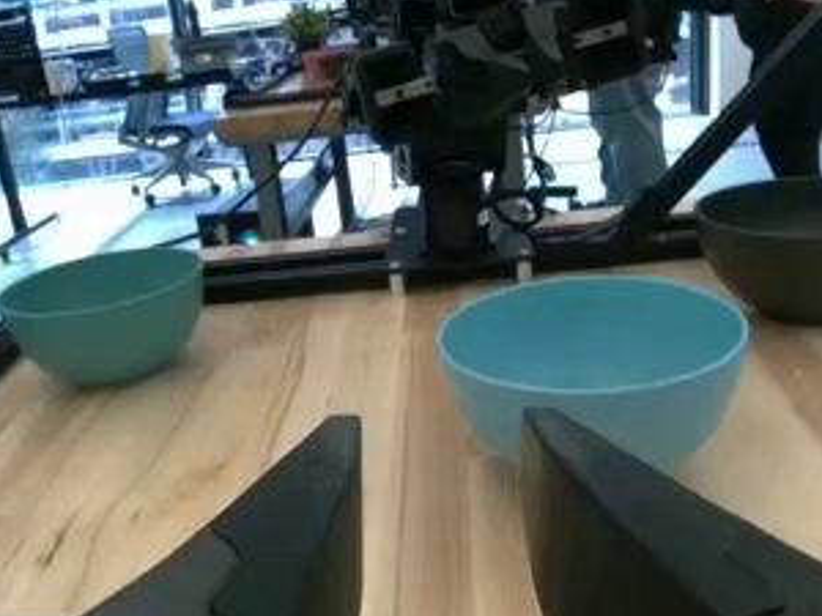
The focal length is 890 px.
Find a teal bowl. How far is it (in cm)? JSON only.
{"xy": [100, 316], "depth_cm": 59.8}
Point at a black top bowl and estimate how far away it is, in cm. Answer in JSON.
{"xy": [817, 242], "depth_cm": 53.9}
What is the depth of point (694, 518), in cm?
7.5
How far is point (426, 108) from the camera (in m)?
0.581
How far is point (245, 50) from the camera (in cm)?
478.8
